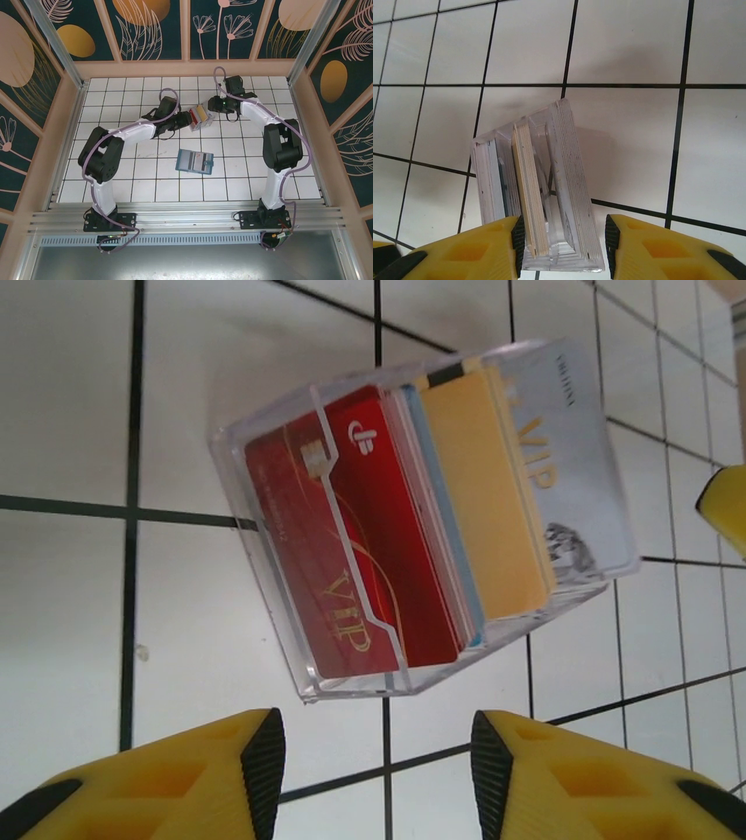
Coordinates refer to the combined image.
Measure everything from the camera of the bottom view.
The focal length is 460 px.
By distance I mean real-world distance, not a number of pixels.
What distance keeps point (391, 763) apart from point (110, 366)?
0.182m

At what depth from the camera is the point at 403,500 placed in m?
0.141

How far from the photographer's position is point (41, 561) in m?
0.132

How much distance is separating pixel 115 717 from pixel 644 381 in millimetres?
429

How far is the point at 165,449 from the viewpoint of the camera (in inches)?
6.07

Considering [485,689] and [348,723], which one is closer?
[348,723]

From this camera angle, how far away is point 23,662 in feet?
0.418

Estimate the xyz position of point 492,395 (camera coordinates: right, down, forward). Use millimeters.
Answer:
(41, -57, 157)

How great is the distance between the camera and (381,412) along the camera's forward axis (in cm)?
13.8

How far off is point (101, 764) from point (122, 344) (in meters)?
0.136

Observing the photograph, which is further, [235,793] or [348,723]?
[348,723]

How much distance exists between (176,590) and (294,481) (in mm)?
53

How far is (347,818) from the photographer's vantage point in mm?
182

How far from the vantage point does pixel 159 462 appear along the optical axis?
0.153 metres

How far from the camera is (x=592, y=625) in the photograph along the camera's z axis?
11.64 inches

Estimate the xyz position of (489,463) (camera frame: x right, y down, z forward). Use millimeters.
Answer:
(41, -34, 159)

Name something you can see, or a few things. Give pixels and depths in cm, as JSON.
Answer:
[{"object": "red card", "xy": [349, 537], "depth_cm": 14.7}, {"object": "box", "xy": [305, 677], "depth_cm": 17.5}]

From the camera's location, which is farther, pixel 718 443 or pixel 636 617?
pixel 718 443
